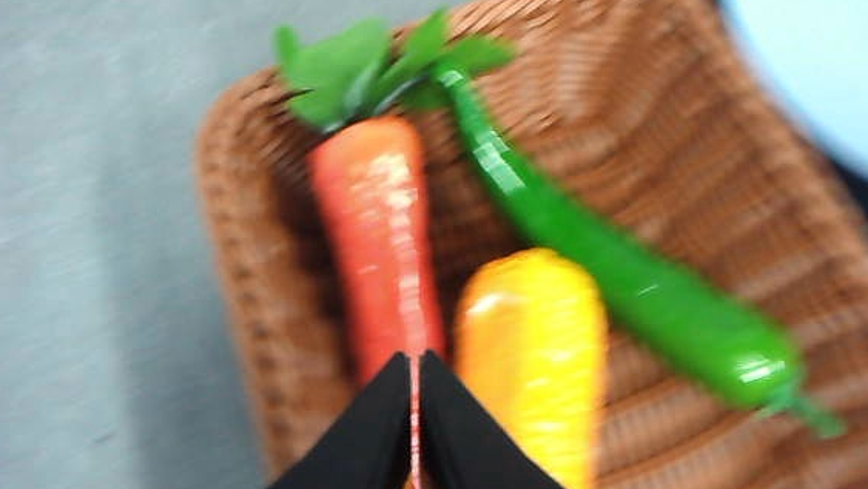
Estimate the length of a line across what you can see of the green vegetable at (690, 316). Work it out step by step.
Real size ≈ 16.7 cm
Endpoints: (458, 124), (833, 435)
Size in the image = √((833 − 458)² + (435 − 124)²) = 487 px
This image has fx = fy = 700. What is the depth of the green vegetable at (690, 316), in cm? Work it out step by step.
Depth = focal length × real size ÷ size in the image = 700 × 16.7 ÷ 487 = 24.0 cm
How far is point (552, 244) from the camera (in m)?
0.255
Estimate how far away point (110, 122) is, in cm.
33.0
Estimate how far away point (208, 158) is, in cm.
24.4
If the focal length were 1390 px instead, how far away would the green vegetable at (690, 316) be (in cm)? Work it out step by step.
Depth = focal length × real size ÷ size in the image = 1390 × 16.7 ÷ 487 = 47.7 cm
